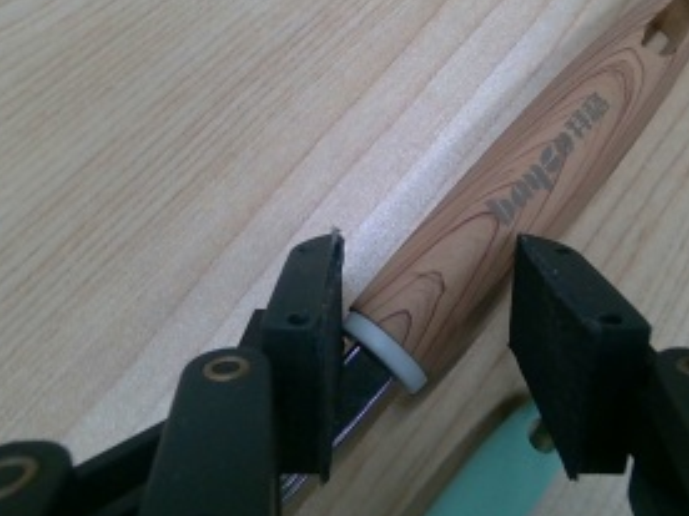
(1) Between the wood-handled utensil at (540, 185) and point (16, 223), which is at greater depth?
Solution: point (16, 223)
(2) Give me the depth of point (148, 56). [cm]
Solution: 14.0 cm
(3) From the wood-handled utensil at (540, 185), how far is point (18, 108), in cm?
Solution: 12.6 cm
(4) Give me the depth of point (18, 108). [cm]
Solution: 13.8 cm
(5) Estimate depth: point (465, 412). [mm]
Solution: 117 mm
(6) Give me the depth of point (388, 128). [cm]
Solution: 13.4 cm
